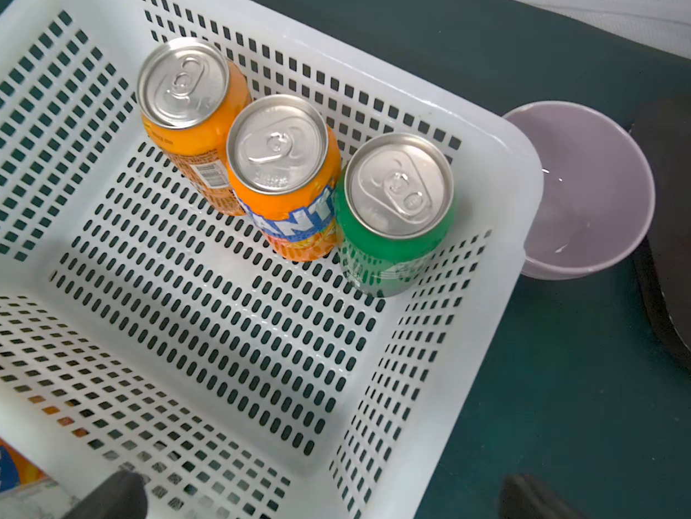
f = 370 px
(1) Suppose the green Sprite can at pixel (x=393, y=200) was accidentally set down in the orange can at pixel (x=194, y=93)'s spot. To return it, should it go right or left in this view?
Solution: right
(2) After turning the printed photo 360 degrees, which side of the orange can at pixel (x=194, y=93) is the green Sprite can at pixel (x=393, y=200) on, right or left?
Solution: right
